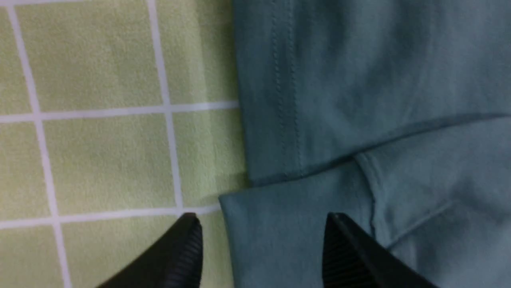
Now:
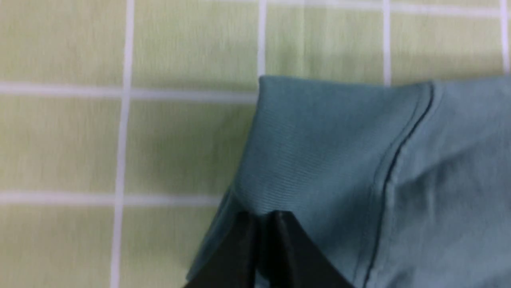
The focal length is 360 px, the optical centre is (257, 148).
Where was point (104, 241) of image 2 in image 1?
out of view
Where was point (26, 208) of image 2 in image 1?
out of view
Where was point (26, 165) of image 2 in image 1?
out of view
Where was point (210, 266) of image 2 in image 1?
on the gripper
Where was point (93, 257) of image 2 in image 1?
out of view
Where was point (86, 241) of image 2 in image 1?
out of view
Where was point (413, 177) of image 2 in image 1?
out of view
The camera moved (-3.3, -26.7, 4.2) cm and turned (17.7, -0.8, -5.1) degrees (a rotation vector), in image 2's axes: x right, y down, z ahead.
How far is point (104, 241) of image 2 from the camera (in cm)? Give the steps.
In image 1: out of view, so can't triangulate
Depth ≈ 12.0 cm
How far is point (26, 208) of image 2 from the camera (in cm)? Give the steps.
In image 1: out of view, so can't triangulate
Depth ≈ 12.0 cm
